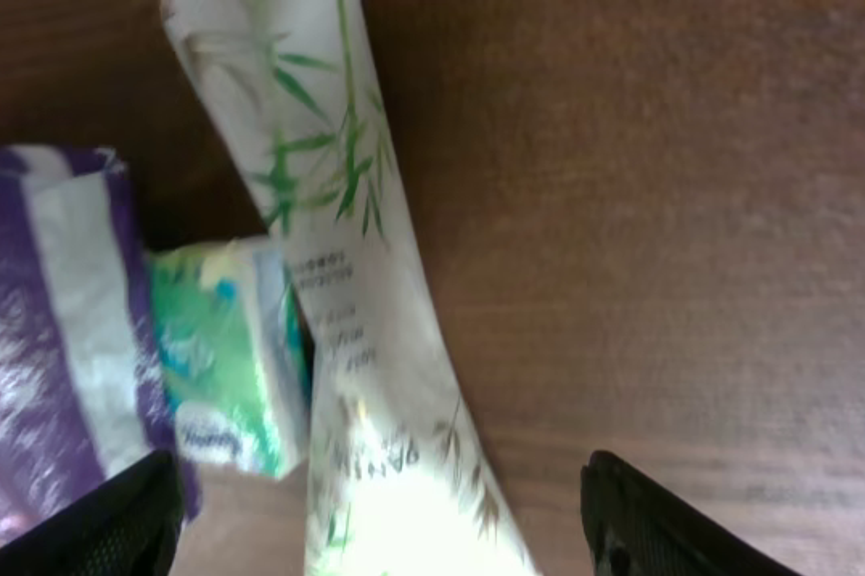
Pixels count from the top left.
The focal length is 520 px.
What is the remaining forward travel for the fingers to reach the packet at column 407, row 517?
0.024 meters
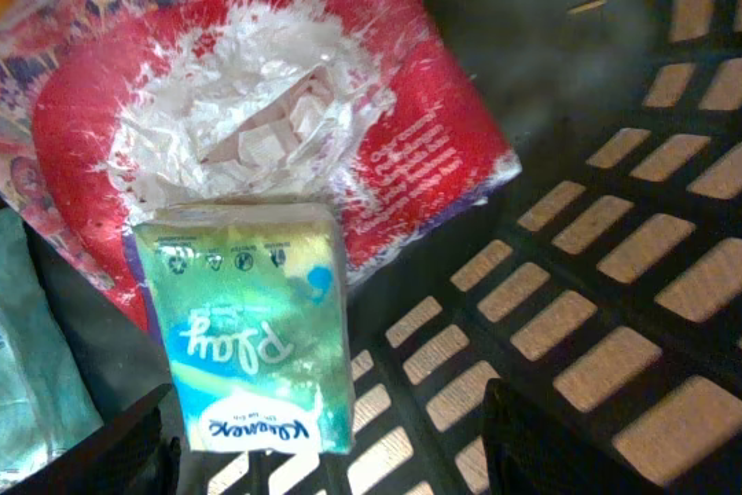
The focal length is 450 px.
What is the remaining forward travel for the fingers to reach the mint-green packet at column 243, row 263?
0.023 meters
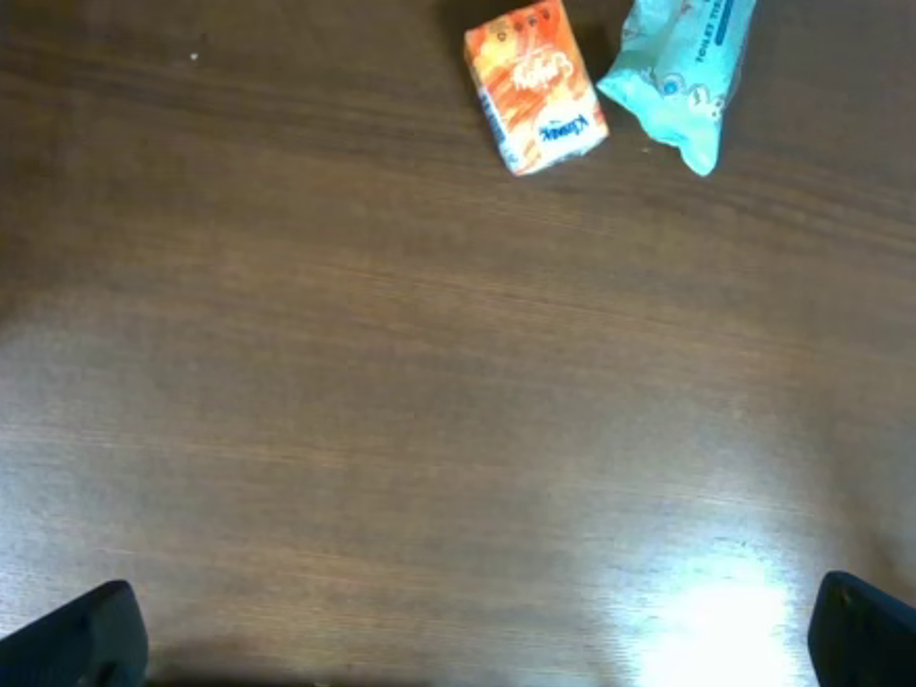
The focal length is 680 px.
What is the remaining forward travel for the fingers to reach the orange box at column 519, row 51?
0.306 meters
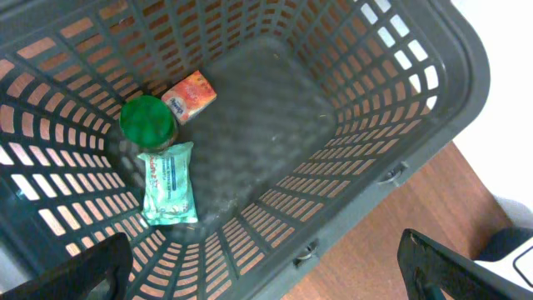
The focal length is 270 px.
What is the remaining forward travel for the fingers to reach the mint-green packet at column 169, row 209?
0.245 meters
